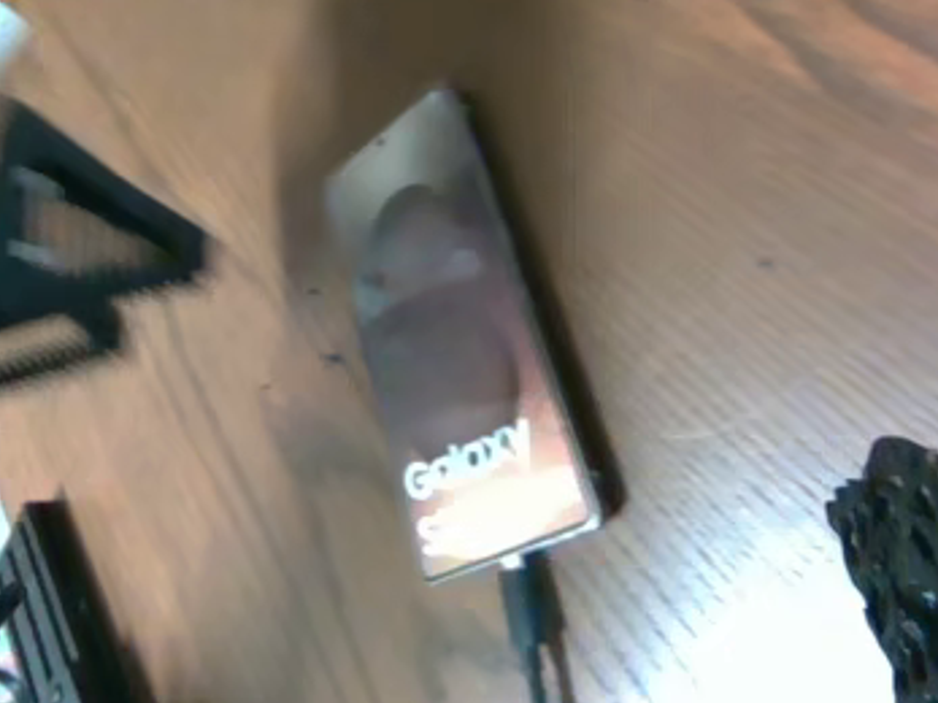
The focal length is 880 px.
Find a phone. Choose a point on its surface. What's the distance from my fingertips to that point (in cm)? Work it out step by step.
Where the fingertips would meet: at (378, 547), depth ~ 9.5 cm
Phone: at (493, 482), depth ~ 27.8 cm
Ahead = object depth - fingertip depth = 27.8 - 9.5 = 18.3 cm
Right of the fingertips ~ 3.6 cm
Down from the fingertips ~ 4.7 cm
Straight-line distance = sqrt(ahead**2 + right**2 + down**2) = sqrt(18.3**2 + 3.6**2 + 4.7**2) = 19.2 cm
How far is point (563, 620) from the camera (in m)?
0.264
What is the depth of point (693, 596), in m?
0.237
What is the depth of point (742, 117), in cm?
24.8
